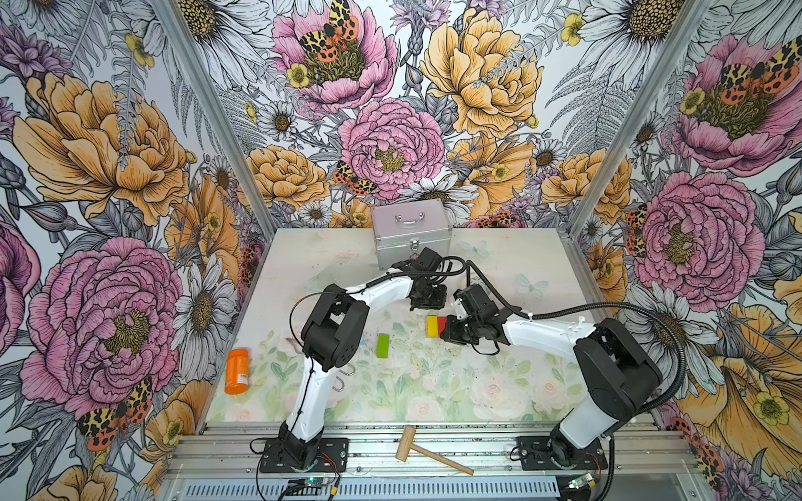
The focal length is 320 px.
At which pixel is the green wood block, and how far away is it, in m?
(384, 342), 0.939 m
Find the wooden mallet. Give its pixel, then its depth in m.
(406, 446), 0.751 m
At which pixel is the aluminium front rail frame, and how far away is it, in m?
(450, 458), 0.763 m
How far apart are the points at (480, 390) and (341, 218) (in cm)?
77.8
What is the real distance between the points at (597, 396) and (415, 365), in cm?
49.3
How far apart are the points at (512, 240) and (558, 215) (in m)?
0.211
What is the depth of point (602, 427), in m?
0.555
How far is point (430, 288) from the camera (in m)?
0.853
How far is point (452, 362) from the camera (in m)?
0.903
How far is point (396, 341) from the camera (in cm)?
94.1
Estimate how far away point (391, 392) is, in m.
0.847
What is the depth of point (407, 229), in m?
1.036
